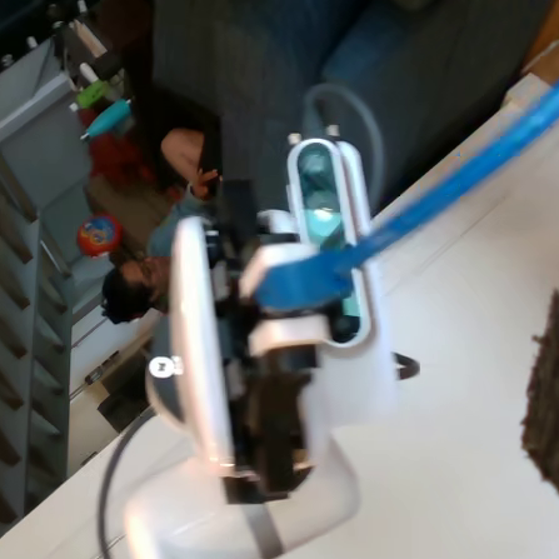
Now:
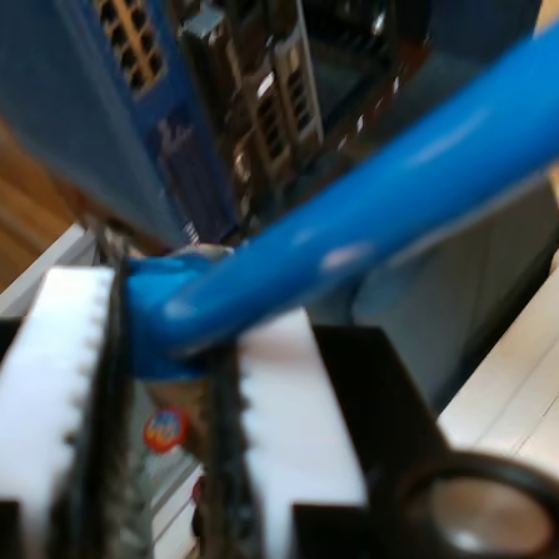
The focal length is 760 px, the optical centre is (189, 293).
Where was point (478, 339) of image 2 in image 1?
[423, 153]
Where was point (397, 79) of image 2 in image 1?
out of view
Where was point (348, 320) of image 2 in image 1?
[317, 80]
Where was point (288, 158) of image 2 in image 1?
out of view
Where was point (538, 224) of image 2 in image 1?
[505, 46]
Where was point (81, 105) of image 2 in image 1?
out of view
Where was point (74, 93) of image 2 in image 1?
out of view
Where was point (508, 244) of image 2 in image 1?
[474, 55]
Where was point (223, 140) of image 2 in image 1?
out of view
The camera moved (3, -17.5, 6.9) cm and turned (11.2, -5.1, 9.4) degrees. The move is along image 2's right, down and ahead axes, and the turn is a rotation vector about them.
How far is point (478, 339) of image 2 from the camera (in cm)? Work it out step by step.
In image 1: (423, 153)
Lens distortion: small
Corrected for the turn = (423, 153) rotated by (-11.2, 5.1, -9.4) degrees = (479, 259)
Parallax in y = 259 - 339 = -80 px
Pixels from centre = 259 - 293 = -34 px
Depth = (focal length * move down - pixels from centre * move ahead) / parallax = (760 * (-17.5) - (-34) * 6.9) / (-80) = (-13300 - (-234.6)) / (-80) = -13065.4 / (-80) = 163.3 cm
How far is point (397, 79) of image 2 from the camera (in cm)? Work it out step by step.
In image 1: out of view, so can't triangulate
Depth by eye ≈ 59.4 cm
